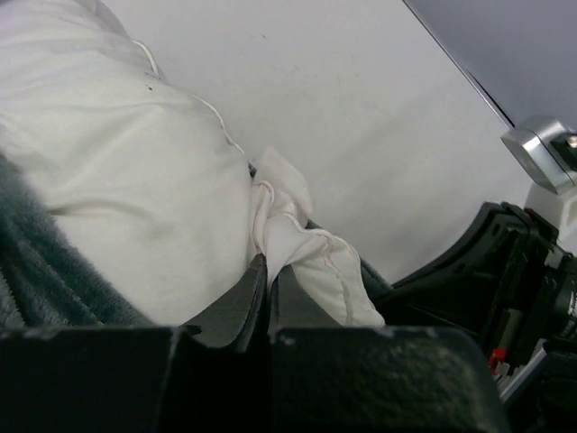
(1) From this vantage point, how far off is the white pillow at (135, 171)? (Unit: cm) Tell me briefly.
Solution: The white pillow at (135, 171) sits 17.1 cm from the camera.
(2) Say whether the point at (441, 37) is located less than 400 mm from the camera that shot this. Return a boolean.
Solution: false
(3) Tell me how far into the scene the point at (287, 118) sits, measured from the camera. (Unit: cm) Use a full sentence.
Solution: In this image, the depth of the point at (287, 118) is roughly 47.9 cm.
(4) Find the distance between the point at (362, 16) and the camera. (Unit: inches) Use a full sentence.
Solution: The camera sees the point at (362, 16) at a depth of 22.2 in.
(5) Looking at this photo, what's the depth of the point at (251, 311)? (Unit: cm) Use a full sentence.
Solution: Relative to the camera, the point at (251, 311) sits at a depth of 8.8 cm.
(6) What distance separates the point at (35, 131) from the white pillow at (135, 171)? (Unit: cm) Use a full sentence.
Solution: The direct distance between the point at (35, 131) and the white pillow at (135, 171) works out to 5.1 cm.
